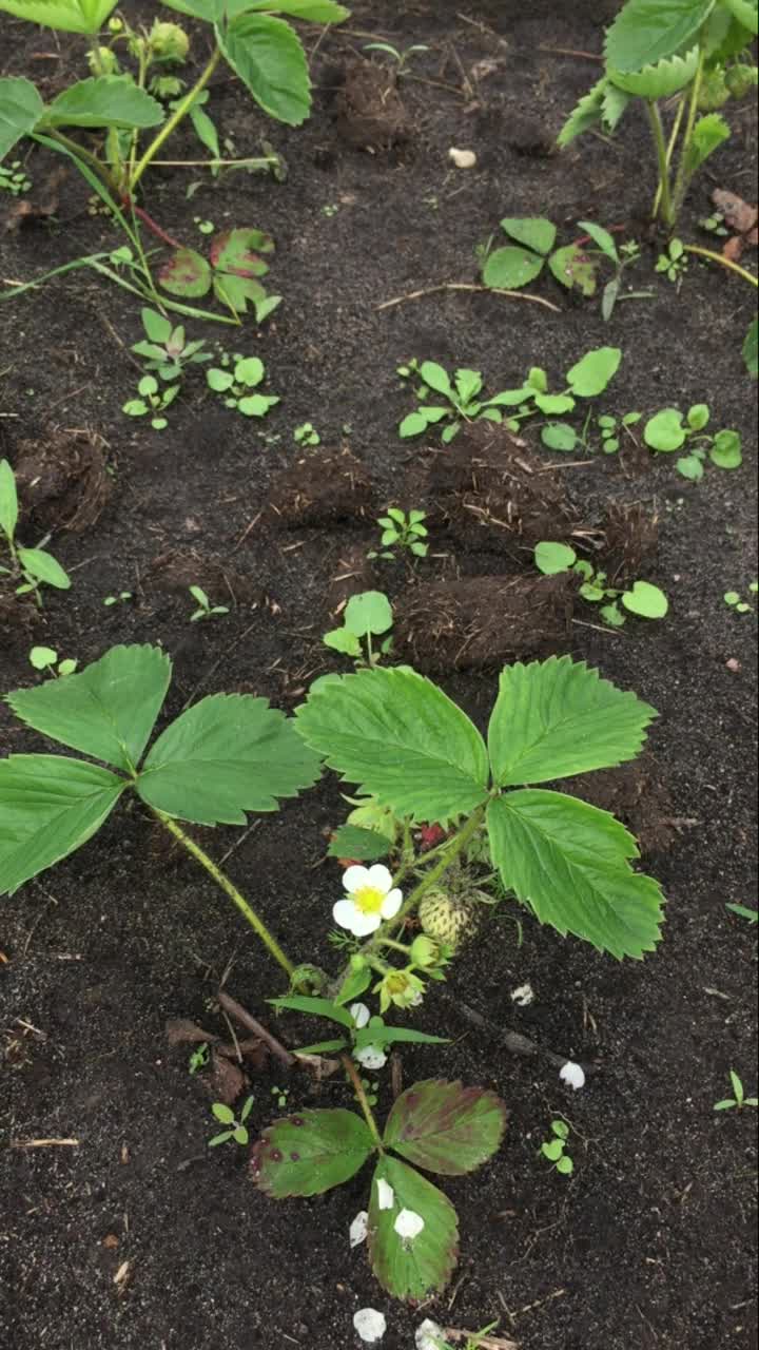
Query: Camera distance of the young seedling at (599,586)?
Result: The camera is 75.1 cm from the young seedling at (599,586).
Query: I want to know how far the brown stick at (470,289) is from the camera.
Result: That's 88.3 cm.
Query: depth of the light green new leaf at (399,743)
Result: Roughly 53.3 cm.
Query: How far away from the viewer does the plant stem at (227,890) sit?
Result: About 57.6 cm from the camera.
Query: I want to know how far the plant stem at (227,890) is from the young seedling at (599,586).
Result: Close to 30.1 cm.
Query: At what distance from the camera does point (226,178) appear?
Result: Approximately 90.6 cm.
